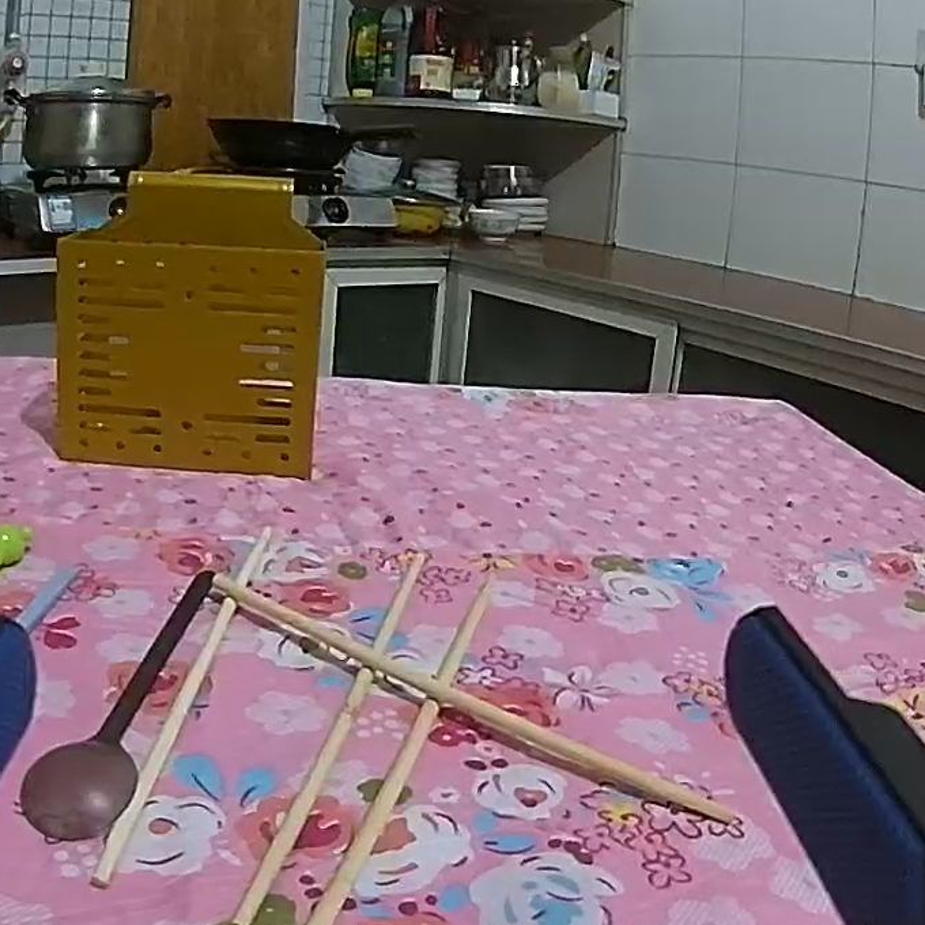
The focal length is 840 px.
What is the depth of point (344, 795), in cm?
23.4
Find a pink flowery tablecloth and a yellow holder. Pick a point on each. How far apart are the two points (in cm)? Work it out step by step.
Pink flowery tablecloth: at (646, 512), depth ≈ 46.7 cm
Yellow holder: at (191, 348), depth ≈ 46.1 cm
Offset across the image ≈ 27.8 cm
Depth offset = 46.7 − 46.1 = 0.6 cm
Total distance = √(offset across the image² + depth offset²) = √(27.8² + 0.6²) = 27.8 cm
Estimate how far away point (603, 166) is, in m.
2.04
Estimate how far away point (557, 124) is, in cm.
203.2
